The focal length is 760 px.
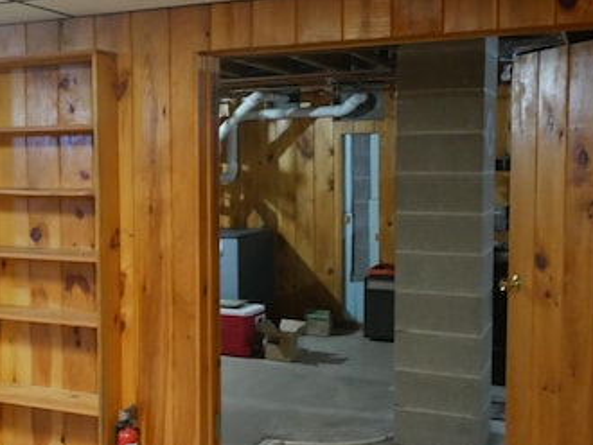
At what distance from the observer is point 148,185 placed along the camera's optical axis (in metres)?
3.21

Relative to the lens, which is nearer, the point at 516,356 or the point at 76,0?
the point at 76,0

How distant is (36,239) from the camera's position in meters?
3.49

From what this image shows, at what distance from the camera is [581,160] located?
3.14 metres

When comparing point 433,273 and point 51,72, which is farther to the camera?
point 433,273

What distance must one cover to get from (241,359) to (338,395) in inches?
48.1

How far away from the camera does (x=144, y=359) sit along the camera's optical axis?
327 centimetres

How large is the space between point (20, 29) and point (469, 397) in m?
2.94

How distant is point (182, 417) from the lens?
3.24 metres

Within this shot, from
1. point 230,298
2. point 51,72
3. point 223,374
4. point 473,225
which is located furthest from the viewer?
point 230,298

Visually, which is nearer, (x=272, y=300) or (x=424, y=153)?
(x=424, y=153)

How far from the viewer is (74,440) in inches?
137

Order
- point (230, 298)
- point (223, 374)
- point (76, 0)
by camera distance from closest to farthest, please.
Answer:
1. point (76, 0)
2. point (223, 374)
3. point (230, 298)

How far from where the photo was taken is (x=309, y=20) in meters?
2.95

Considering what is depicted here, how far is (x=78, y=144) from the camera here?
3.38 metres

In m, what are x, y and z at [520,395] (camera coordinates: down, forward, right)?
(0.76, 3.51, 0.96)

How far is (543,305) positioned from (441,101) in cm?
129

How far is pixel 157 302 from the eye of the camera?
323 centimetres

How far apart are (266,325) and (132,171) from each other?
342cm

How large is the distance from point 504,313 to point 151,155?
3.58 m

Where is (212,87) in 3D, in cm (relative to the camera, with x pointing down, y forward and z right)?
(-58, 321, -36)

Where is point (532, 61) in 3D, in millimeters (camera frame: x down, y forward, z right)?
(-669, 3340, 967)

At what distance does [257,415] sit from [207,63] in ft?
8.21
